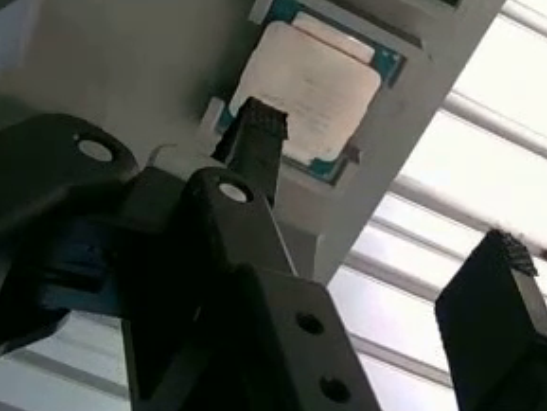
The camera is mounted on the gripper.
* **closest between the point at (443, 241) and the point at (324, 59):** The point at (324, 59)
* **the point at (296, 180) camera range:** 27.8 centimeters
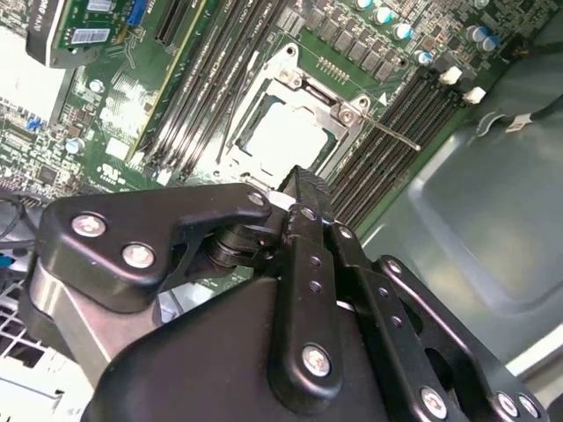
* **closest between the point at (259, 290) and the point at (428, 132):** The point at (259, 290)
* **the point at (552, 181) camera range:** 15.7 centimeters
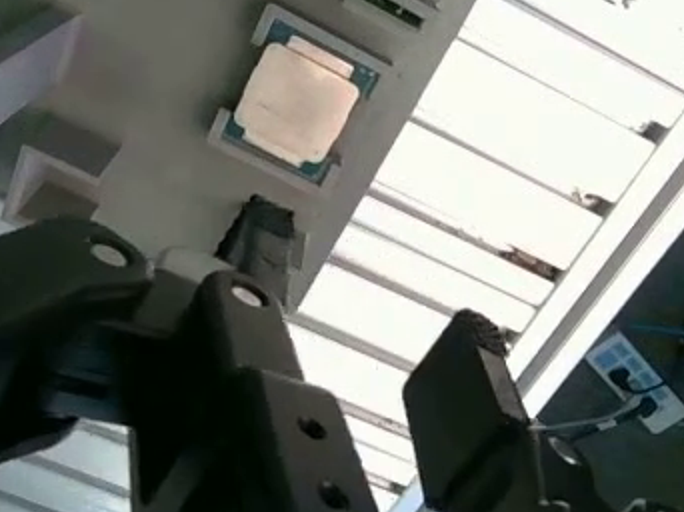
* **closest between the point at (147, 485) and the point at (429, 229):** The point at (147, 485)
* **the point at (391, 95) camera range:** 34.7 centimeters
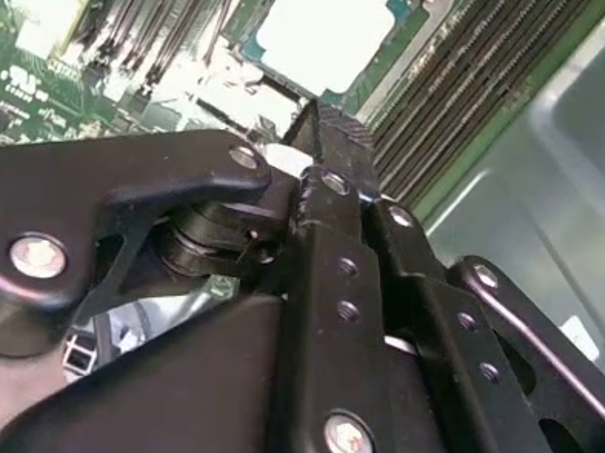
* **closest between the point at (581, 34) and the point at (287, 307):** The point at (287, 307)
* **the point at (5, 116) camera range:** 25.8 centimeters
